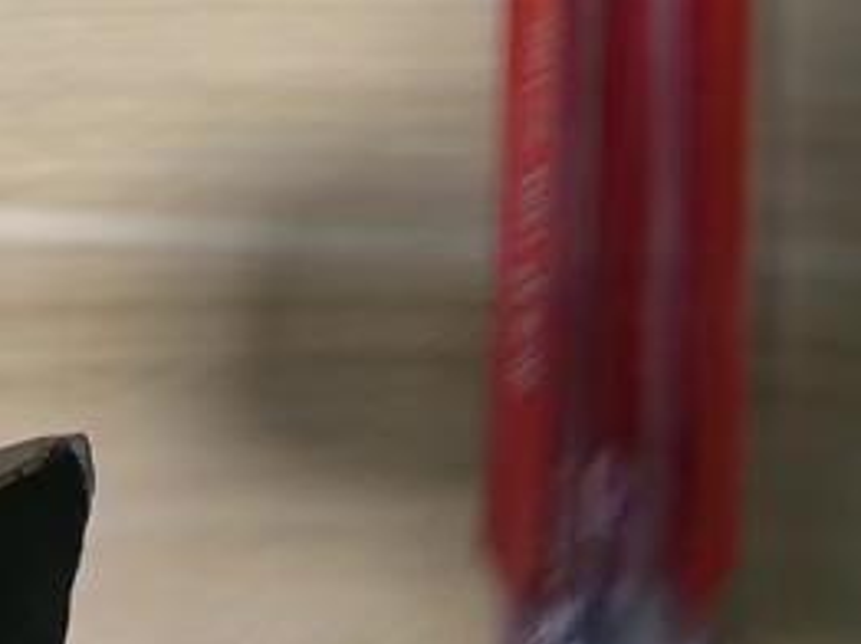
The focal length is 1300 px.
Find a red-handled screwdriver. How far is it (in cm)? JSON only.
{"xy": [616, 340], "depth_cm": 12.1}
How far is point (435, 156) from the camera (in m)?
0.13
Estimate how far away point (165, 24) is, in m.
0.14
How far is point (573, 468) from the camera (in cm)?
12.1
